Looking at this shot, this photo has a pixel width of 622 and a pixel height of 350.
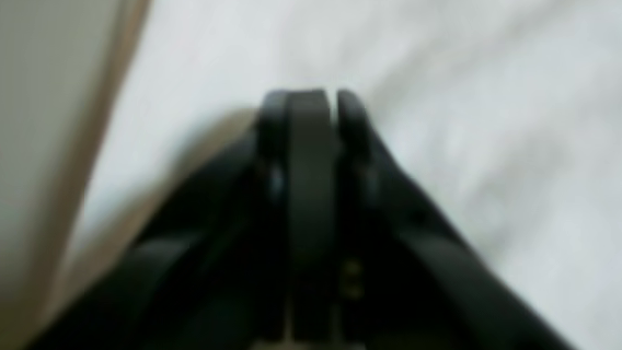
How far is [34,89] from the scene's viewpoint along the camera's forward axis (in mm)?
148

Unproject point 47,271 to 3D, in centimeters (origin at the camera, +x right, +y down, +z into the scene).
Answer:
(-6.1, 2.2, 13.8)

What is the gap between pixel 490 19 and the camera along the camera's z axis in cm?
12.8

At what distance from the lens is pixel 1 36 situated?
6.03 inches

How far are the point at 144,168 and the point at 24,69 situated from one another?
0.04 meters

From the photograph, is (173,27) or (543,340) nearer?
(543,340)

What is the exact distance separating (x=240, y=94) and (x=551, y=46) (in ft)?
0.23

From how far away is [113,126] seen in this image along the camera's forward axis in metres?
0.14

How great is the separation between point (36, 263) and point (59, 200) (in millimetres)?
15

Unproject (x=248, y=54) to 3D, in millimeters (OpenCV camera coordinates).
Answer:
(-15, -29, 140)

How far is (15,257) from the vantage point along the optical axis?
0.461ft

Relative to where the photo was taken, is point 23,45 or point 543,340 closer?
point 543,340

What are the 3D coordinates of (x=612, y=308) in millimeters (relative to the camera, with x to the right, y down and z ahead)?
(56, 25, 112)

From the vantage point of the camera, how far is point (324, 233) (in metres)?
0.10

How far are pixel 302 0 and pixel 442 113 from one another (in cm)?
4.3

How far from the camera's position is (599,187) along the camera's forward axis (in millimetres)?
117

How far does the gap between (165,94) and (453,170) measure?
0.07m

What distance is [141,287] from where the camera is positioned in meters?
0.07

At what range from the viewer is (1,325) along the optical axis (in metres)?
0.14

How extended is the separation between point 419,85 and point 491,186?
0.03m
